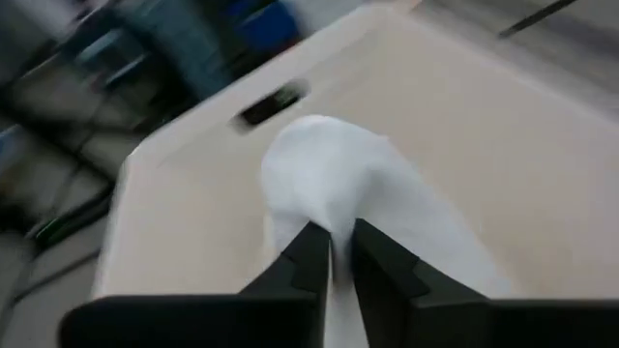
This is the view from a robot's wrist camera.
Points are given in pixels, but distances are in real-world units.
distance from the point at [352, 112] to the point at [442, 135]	102 mm
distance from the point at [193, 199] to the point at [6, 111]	393 mm
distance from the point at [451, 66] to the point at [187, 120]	251 mm
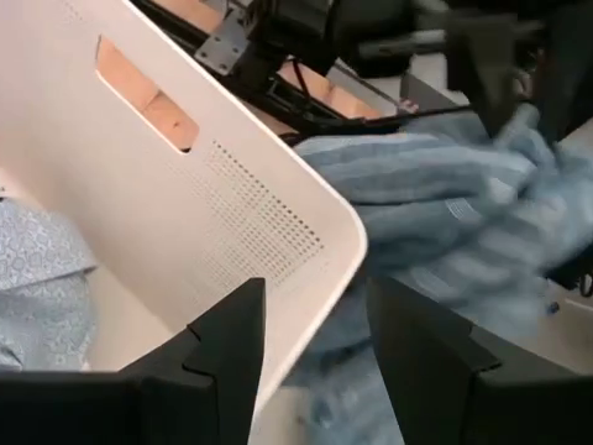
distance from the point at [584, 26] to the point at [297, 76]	449 mm
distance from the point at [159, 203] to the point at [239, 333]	191 mm
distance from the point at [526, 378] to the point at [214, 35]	629 mm
